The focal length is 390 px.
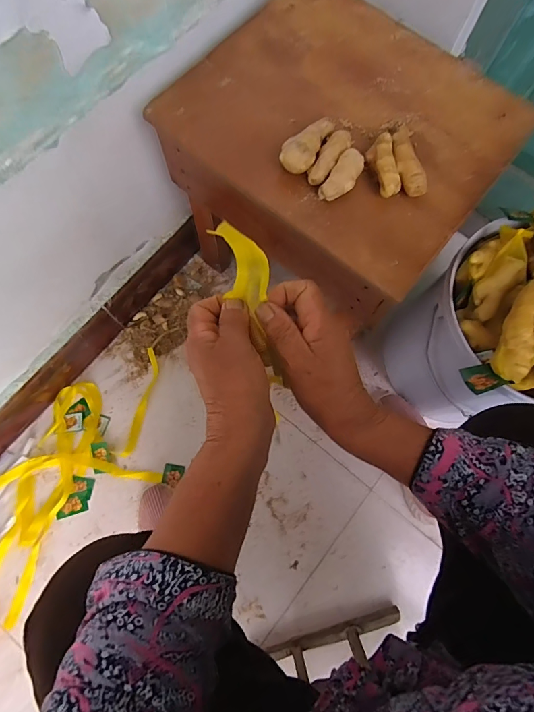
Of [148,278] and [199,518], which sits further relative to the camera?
[148,278]

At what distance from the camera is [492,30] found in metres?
0.686

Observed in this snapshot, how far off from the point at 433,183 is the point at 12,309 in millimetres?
606

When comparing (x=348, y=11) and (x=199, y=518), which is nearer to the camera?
(x=199, y=518)

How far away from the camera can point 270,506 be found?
0.738 metres

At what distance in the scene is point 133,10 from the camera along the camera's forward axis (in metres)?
0.443

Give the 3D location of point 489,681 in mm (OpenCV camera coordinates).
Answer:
(145, 212, 254)

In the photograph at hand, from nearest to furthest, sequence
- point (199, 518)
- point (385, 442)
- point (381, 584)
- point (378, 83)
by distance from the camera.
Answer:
1. point (199, 518)
2. point (385, 442)
3. point (378, 83)
4. point (381, 584)

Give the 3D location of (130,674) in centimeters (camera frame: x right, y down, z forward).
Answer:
(-7.7, 18.0, 22.0)

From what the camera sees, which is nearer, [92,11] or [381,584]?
[92,11]

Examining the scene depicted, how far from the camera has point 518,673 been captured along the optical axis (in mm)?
250

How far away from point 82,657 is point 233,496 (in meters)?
0.123

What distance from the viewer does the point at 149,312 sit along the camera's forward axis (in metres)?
0.829

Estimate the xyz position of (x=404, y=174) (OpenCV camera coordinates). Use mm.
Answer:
(164, -216, 464)

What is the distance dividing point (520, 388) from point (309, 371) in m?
0.392

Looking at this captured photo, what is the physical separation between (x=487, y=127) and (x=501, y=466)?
1.541 ft

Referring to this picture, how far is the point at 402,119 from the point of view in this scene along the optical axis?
0.514 m

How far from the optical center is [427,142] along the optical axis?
0.503m

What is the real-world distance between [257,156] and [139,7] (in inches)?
8.10

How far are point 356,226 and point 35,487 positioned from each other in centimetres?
73.9

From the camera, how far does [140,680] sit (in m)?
0.221

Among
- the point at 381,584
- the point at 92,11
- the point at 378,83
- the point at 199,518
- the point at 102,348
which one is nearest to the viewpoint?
the point at 199,518

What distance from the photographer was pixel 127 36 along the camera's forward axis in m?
0.455
